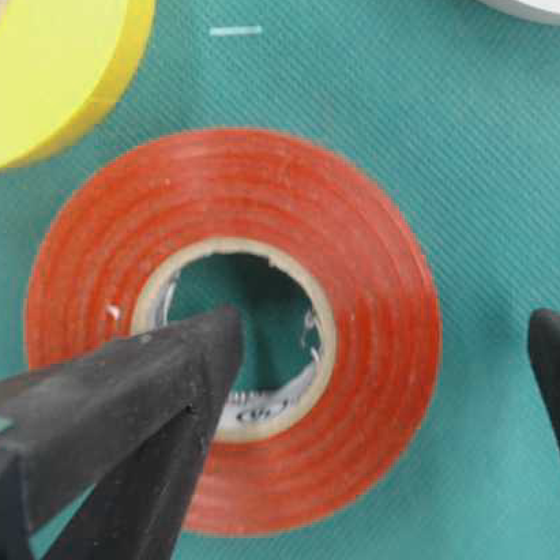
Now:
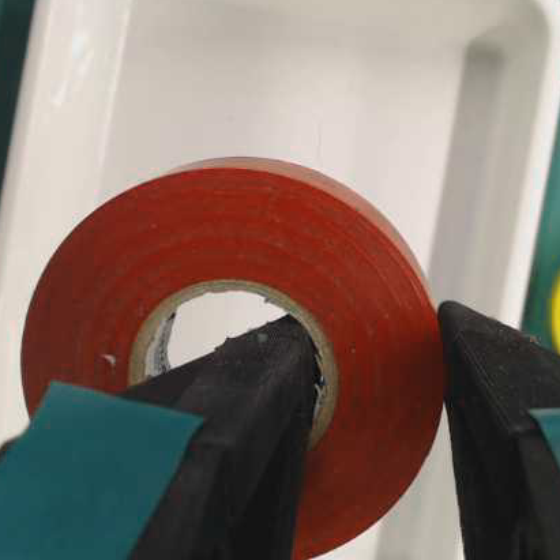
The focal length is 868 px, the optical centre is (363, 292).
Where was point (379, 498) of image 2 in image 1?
moved
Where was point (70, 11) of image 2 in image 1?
out of view
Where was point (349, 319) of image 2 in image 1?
moved
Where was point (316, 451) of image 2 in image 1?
moved
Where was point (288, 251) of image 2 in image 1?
moved
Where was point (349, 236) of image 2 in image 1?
moved
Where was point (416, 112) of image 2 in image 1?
out of view
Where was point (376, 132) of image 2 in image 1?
out of view
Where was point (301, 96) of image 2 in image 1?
out of view
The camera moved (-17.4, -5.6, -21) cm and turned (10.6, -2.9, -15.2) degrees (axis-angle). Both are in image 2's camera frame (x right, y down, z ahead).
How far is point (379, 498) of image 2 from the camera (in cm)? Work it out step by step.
Same point in image 1: it moved, so can't triangulate
Depth ≈ 15.5 cm
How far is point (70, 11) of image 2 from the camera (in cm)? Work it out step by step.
Same point in image 1: out of view, so can't triangulate
Depth ≈ 37.4 cm
